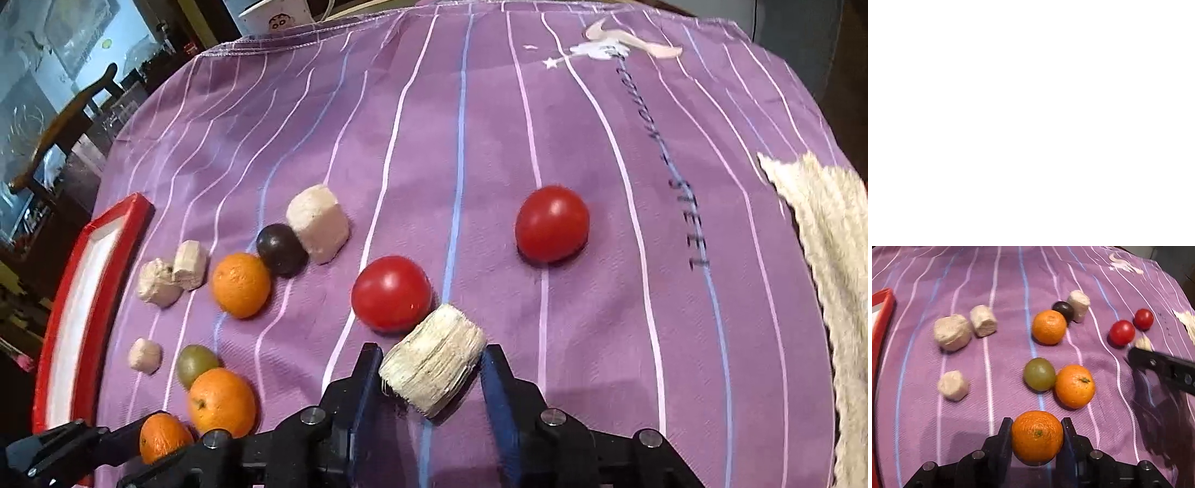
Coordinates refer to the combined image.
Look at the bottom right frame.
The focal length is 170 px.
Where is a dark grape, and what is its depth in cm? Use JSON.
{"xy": [1063, 310], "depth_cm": 16.8}
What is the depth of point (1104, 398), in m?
0.15
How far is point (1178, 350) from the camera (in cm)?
21.4
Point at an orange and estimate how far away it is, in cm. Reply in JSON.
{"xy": [1037, 437], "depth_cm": 9.7}
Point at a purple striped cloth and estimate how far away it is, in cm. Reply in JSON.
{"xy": [1010, 275], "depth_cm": 21.0}
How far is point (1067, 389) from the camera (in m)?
0.12
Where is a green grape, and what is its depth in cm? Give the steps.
Pixel: (1039, 373)
Edges: (1027, 362), (1051, 388)
Apparent span = √((1051 − 1027)² + (388 − 362)²) = 35 px
Actual span ≈ 2.8 cm
Depth = focal length × actual span ÷ apparent span = 170 × 2.8 ÷ 35 = 13.6 cm
